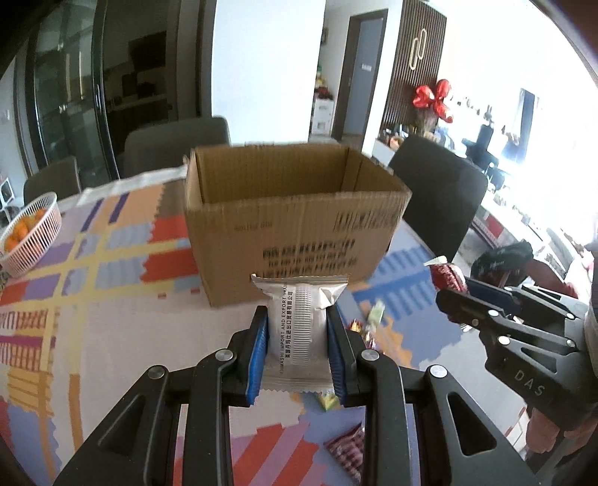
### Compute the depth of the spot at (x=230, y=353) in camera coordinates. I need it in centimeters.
7.7 cm

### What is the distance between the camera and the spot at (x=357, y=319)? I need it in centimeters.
28.0 cm

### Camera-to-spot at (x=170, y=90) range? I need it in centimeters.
103.8 cm

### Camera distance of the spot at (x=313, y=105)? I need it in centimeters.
292.7 cm

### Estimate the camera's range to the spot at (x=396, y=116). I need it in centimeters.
205.6 cm

